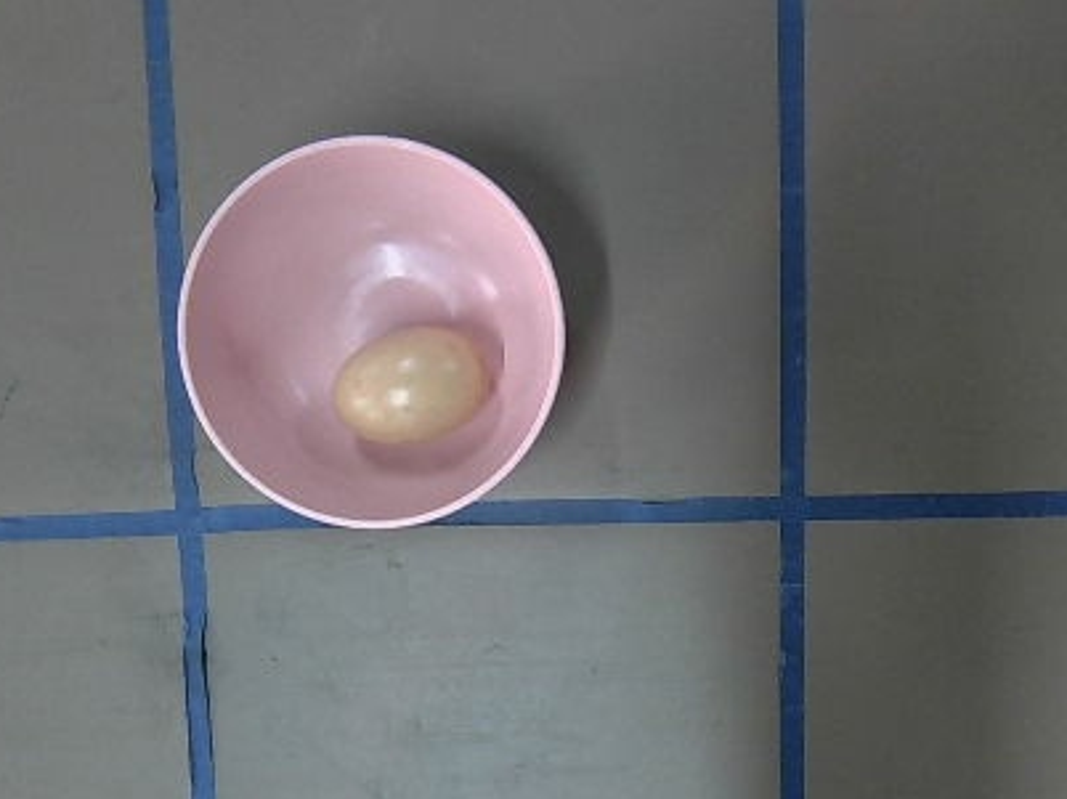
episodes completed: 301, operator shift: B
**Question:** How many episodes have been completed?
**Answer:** 301 episodes have been completed.

**Question:** Along the viewing direction, how far away is the egg near column 412, row 380?
**Answer:** About 45.0 centimetres from the camera.

**Question:** need width of the egg near column 412, row 380
**Answer:** About 5.7 centimetres, judging by the image.

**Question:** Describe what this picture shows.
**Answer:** A pink bowl holding a pale yellow-brown, egg-shaped object sits on a grey surface marked with strips of blue tape.

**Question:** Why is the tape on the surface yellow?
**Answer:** The tape is blue, not yellow.

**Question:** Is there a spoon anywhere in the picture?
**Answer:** No, there is no spoon in view.

